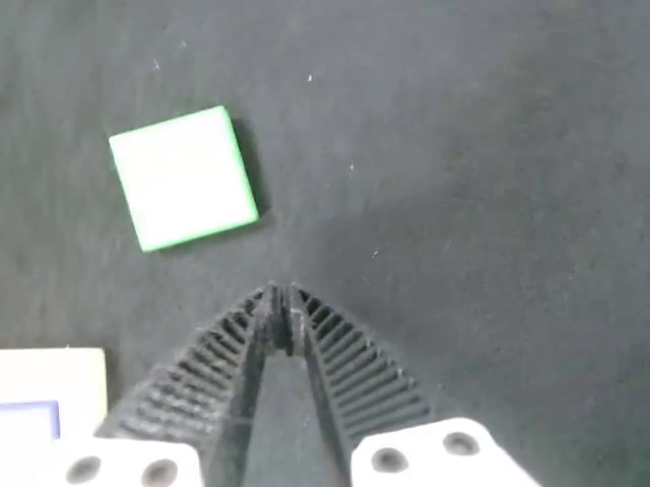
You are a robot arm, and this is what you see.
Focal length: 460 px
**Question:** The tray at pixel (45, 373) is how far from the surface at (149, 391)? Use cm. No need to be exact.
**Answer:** Around 8 cm.

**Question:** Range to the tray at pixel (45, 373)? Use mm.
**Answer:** Roughly 147 mm.

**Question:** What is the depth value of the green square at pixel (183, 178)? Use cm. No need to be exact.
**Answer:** The green square at pixel (183, 178) sits about 14 cm away.

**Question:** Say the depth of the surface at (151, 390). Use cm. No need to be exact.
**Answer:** The depth is 9 cm.

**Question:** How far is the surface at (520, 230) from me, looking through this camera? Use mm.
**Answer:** Roughly 145 mm.

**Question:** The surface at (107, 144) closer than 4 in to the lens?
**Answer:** No

